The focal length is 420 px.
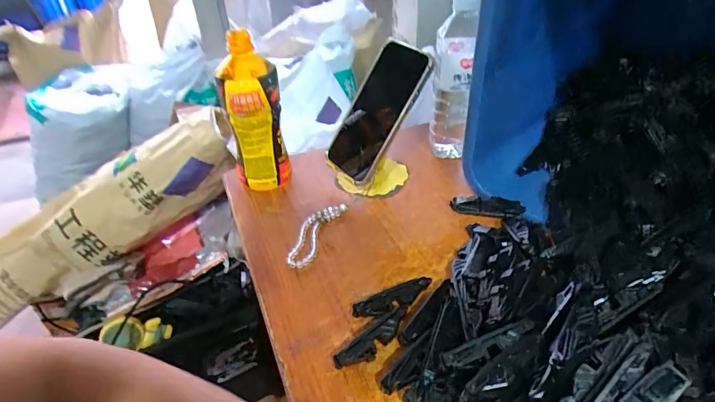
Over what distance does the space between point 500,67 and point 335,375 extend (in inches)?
14.64

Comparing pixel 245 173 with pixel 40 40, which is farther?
pixel 40 40

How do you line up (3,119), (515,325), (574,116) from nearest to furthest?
1. (515,325)
2. (574,116)
3. (3,119)

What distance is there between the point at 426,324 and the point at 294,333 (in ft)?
0.39

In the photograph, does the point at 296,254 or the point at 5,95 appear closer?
the point at 296,254

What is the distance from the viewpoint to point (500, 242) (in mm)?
434

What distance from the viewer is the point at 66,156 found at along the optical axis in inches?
47.12

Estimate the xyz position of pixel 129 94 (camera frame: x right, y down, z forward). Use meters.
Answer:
(-0.646, -0.301, 1.201)

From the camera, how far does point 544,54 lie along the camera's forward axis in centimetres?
54.0

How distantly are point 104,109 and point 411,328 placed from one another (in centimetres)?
116.1

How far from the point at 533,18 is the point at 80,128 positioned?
1173 mm

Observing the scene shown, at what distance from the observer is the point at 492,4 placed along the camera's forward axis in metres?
0.43

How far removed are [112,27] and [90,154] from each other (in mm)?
444

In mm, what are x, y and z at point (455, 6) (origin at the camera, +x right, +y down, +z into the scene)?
(118, -235, 511)

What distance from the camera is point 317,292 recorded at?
0.43 metres

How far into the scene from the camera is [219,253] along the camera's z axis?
0.78 m

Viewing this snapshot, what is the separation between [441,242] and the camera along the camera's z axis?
46.3cm

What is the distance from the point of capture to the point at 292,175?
562 millimetres

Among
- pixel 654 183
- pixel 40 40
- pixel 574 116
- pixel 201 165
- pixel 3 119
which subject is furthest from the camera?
pixel 3 119

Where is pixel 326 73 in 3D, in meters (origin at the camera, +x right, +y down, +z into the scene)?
(-0.074, -0.308, 1.026)

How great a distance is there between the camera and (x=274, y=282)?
437 mm

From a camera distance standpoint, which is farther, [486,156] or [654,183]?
[486,156]

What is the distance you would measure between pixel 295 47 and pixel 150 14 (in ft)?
3.50
